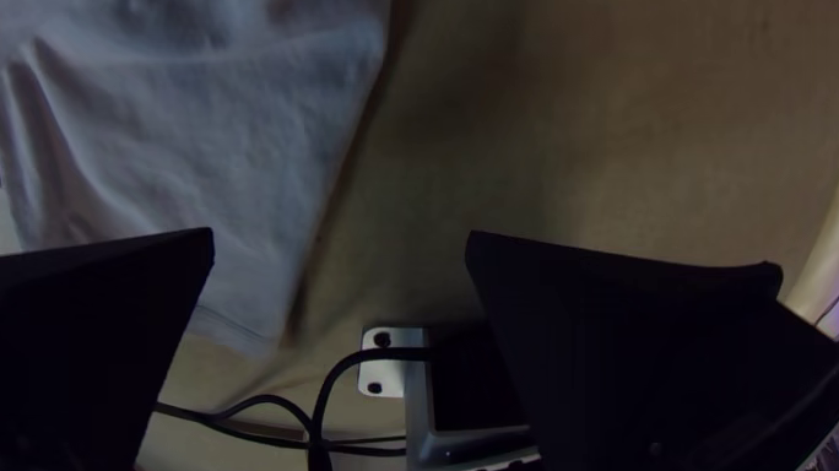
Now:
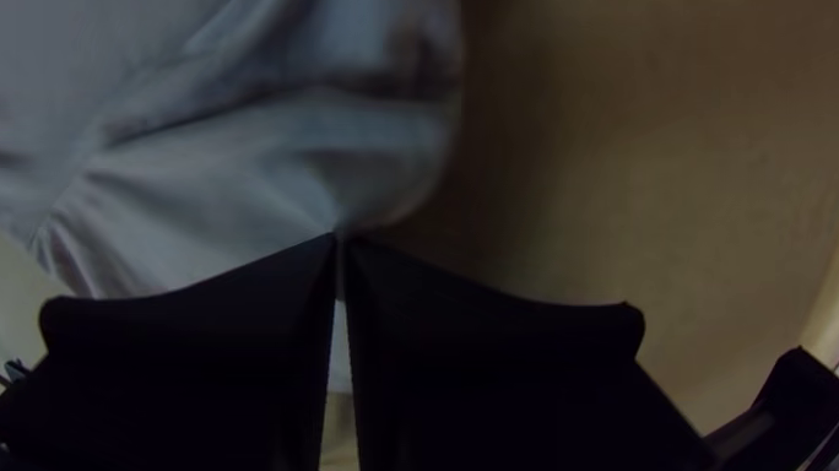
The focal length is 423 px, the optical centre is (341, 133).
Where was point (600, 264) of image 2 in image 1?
[589, 123]
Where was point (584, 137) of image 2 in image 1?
out of view
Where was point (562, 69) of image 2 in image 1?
out of view
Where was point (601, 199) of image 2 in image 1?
[582, 37]
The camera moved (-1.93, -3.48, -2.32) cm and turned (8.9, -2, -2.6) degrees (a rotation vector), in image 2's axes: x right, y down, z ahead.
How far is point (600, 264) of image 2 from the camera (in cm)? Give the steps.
Match in image 1: (589, 123)
Lens distortion: too large to triangulate
Depth by eye ≈ 14.7 cm
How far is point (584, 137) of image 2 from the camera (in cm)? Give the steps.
Match in image 1: out of view, so can't triangulate
Depth by eye ≈ 13.8 cm
